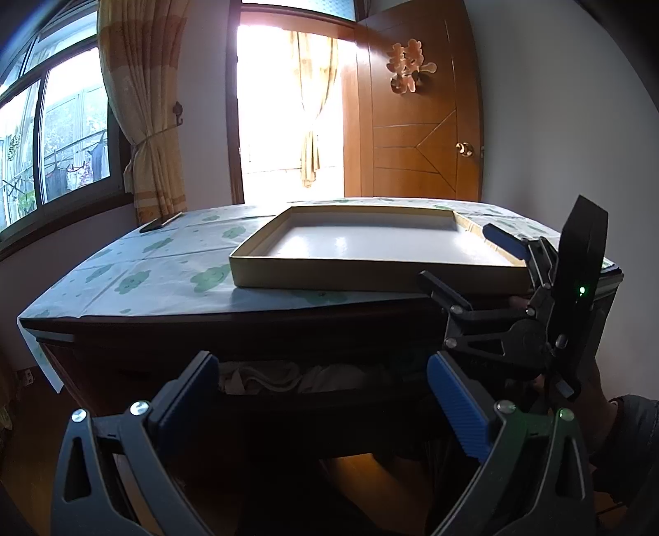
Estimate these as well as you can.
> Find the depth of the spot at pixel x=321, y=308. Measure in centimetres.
The spot at pixel x=321, y=308 sits about 19.4 centimetres away.
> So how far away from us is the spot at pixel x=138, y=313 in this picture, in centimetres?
Roughly 18.5 centimetres.
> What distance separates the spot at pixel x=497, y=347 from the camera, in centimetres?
I'd say 12.7 centimetres.
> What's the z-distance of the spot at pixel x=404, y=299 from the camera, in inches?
Its depth is about 7.8 inches.
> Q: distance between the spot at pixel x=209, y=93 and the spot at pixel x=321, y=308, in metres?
roughly 1.221 metres
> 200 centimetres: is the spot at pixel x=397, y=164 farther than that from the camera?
no
